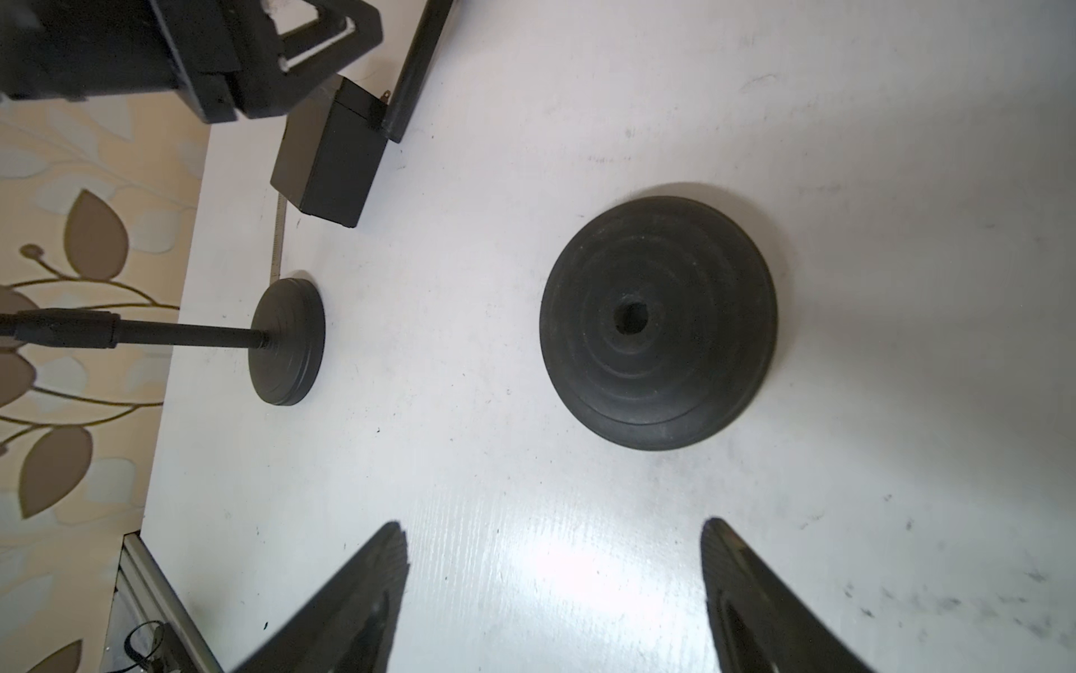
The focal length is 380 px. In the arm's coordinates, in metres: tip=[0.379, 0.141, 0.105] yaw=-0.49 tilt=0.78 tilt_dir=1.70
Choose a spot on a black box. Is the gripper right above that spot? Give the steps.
Black box: at (328, 169)
Where the gripper would land: (652, 474)
Error right in the picture ≈ -0.236 m
Error up in the picture ≈ 0.195 m
Picture right, in the arm's axes = (cos(yaw), sin(yaw)) = (cos(-0.49), sin(-0.49)) = (0.882, -0.471)
Picture up, in the arm's axes = (-sin(yaw), cos(yaw)) = (0.471, 0.882)
Move = error right * picture right + error up * picture up = -0.236 * (0.882, -0.471) + 0.195 * (0.471, 0.882) = (-0.116, 0.283) m
Goal = tip + move = (0.379, 0.141) + (-0.116, 0.283) = (0.263, 0.424) m
Distance to move = sqrt((-0.116)^2 + 0.283^2) = 0.306 m
Lined up (within 0.02 m)? 0.306 >= 0.02, so no
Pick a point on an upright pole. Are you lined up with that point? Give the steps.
Upright pole: at (288, 340)
Where the gripper would land: (652, 474)
Error right in the picture ≈ -0.322 m
Error up in the picture ≈ 0.077 m
Picture right, in the arm's axes = (cos(yaw), sin(yaw)) = (cos(-0.49), sin(-0.49)) = (0.882, -0.471)
Picture up, in the arm's axes = (-sin(yaw), cos(yaw)) = (0.471, 0.882)
Move = error right * picture right + error up * picture up = -0.322 * (0.882, -0.471) + 0.077 * (0.471, 0.882) = (-0.248, 0.220) m
Goal = tip + move = (0.379, 0.141) + (-0.248, 0.220) = (0.131, 0.361) m
Distance to move = sqrt((-0.248)^2 + 0.220^2) = 0.332 m
Lined up (within 0.02 m)? 0.332 >= 0.02, so no
